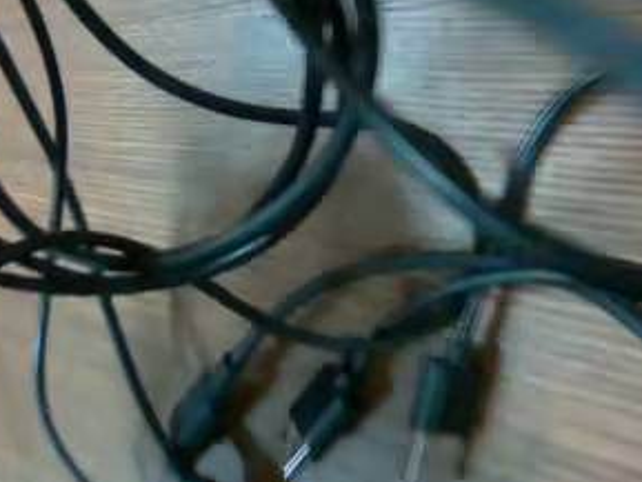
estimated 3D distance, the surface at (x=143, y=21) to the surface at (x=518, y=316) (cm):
16
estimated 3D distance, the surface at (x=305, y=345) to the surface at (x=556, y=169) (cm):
8
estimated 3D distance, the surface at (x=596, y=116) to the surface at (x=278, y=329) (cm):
10
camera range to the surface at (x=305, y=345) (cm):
19
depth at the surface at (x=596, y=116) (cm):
16
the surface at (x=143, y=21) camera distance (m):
0.24
